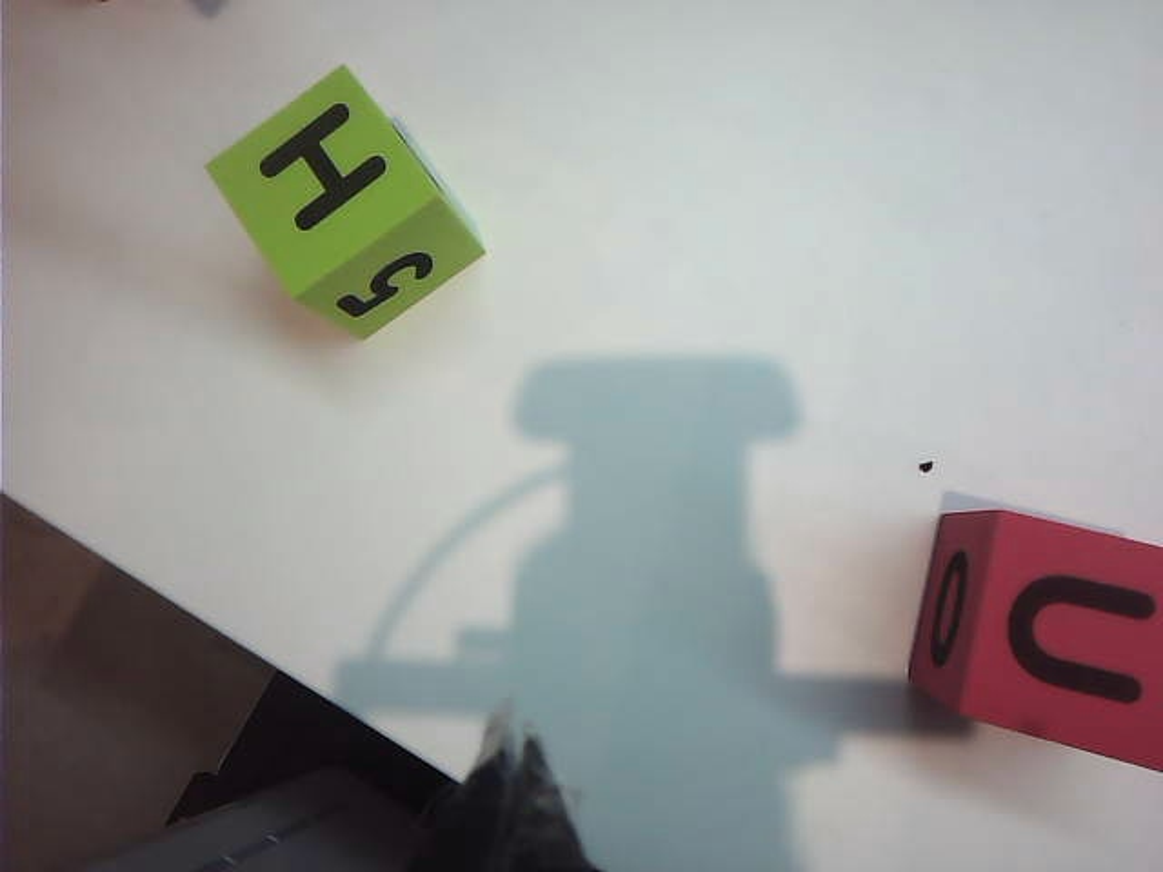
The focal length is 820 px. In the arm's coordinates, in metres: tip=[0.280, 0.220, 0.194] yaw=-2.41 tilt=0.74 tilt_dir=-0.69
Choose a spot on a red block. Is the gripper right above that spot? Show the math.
Red block: pixel (1040, 625)
Where the gripper would land: (636, 646)
Error right in the picture: about 0.099 m
Error up in the picture: about 0.012 m
Picture right, in the arm's axes = (cos(yaw), sin(yaw)) = (cos(-2.41), sin(-2.41)) = (-0.744, -0.668)
Picture up, in the arm's axes = (-sin(yaw), cos(yaw)) = (0.668, -0.744)
Move = error right * picture right + error up * picture up = 0.099 * (-0.744, -0.668) + 0.012 * (0.668, -0.744) = (-0.066, -0.075) m
Goal = tip + move = (0.280, 0.220) + (-0.066, -0.075) = (0.214, 0.145) m
Distance to move = sqrt((-0.066)^2 + (-0.075)^2) = 0.100 m
Lined up (within 0.02 m)? 0.100 >= 0.02, so no
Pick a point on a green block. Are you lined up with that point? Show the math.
Green block: pixel (337, 200)
Where the gripper would land: (636, 646)
Error right in the picture: about -0.081 m
Error up in the picture: about 0.124 m
Picture right, in the arm's axes = (cos(yaw), sin(yaw)) = (cos(-2.41), sin(-2.41)) = (-0.744, -0.668)
Picture up, in the arm's axes = (-sin(yaw), cos(yaw)) = (0.668, -0.744)
Move = error right * picture right + error up * picture up = -0.081 * (-0.744, -0.668) + 0.124 * (0.668, -0.744) = (0.143, -0.038) m
Goal = tip + move = (0.280, 0.220) + (0.143, -0.038) = (0.423, 0.182) m
Distance to move = sqrt(0.143^2 + (-0.038)^2) = 0.148 m
Lined up (within 0.02 m)? 0.148 >= 0.02, so no
